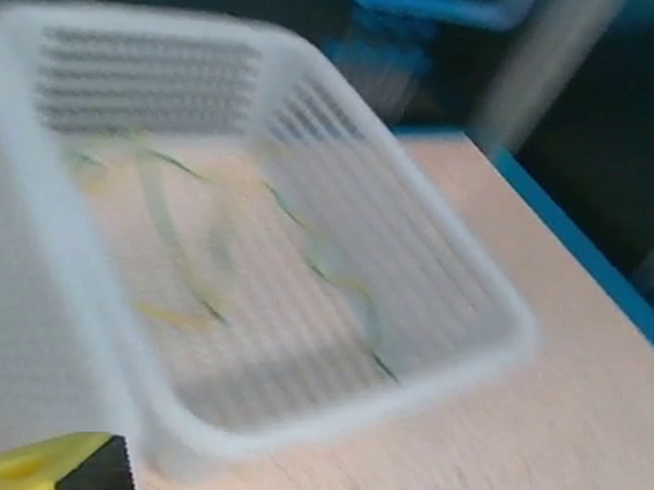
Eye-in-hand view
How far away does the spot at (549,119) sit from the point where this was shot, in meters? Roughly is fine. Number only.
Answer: 0.84
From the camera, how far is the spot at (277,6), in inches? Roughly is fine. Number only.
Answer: 24
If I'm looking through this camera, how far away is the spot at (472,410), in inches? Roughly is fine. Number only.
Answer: 21
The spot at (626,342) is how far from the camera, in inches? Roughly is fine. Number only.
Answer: 27
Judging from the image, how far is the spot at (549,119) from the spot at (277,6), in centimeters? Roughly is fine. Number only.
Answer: 39
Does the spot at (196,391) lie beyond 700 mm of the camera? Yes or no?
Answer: no
